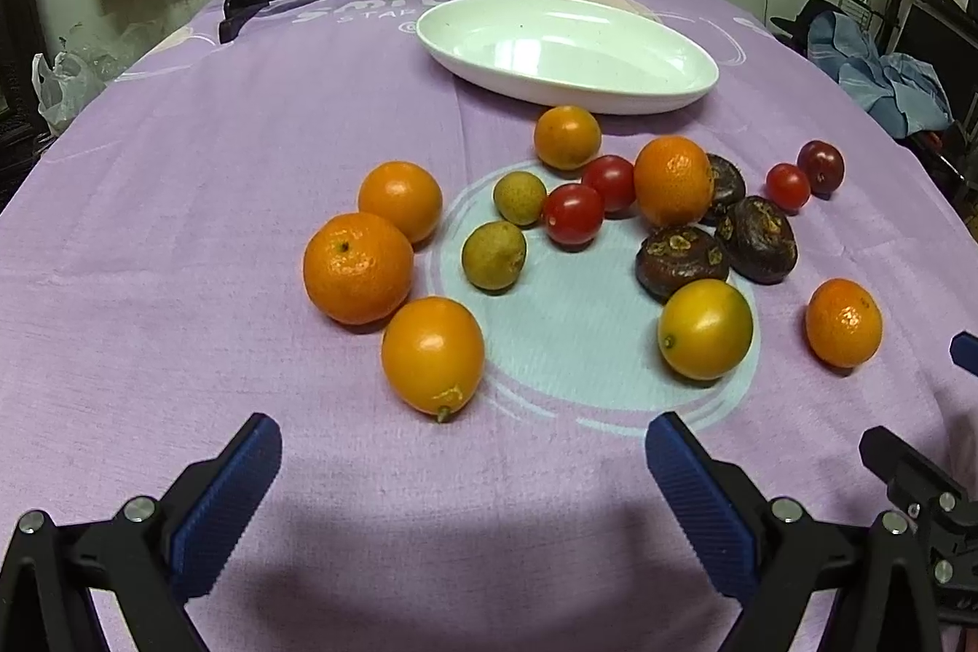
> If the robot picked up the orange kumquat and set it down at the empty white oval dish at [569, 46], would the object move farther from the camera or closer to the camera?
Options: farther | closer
farther
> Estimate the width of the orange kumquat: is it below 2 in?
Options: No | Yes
Yes
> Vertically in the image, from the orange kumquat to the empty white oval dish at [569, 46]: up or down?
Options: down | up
up
